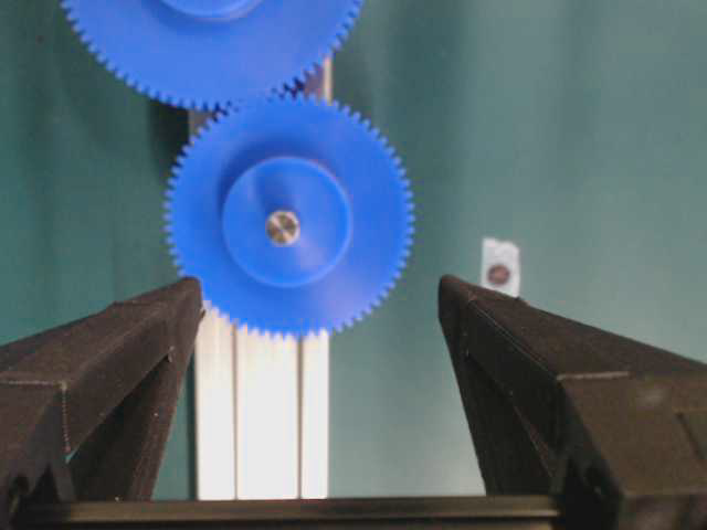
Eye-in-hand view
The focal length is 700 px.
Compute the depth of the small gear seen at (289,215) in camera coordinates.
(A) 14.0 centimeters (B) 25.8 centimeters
B
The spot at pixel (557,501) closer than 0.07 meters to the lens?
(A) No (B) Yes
A
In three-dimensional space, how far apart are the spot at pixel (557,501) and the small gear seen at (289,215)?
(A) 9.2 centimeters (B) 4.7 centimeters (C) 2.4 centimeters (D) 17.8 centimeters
D
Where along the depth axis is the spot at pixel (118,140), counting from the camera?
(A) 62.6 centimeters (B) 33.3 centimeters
B
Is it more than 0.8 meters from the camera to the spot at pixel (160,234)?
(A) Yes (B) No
B
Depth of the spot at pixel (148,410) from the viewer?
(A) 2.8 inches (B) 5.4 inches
B
